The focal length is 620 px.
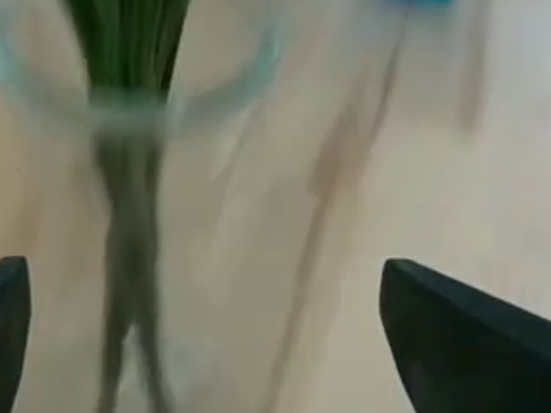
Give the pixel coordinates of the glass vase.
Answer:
(131,192)

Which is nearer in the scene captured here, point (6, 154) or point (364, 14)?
point (6, 154)

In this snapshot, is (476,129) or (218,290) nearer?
(218,290)

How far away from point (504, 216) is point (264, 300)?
0.140 m

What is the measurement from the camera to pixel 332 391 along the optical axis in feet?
0.795

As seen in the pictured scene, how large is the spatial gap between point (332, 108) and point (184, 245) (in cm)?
13.6

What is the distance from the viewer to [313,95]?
1.194 feet

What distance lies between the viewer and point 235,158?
314 millimetres

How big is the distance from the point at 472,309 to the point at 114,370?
162 mm

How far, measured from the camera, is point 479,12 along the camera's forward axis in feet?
1.548

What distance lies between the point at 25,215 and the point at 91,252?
0.120ft

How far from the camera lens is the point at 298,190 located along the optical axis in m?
0.309

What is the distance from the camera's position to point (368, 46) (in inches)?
16.13

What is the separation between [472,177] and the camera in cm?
34.6

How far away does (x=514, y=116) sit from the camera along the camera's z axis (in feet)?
1.284

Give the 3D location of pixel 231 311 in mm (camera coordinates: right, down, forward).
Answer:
(-19, 43, 254)

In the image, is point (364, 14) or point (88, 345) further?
point (364, 14)

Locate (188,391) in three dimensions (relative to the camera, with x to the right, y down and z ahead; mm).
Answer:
(-33, 68, 226)
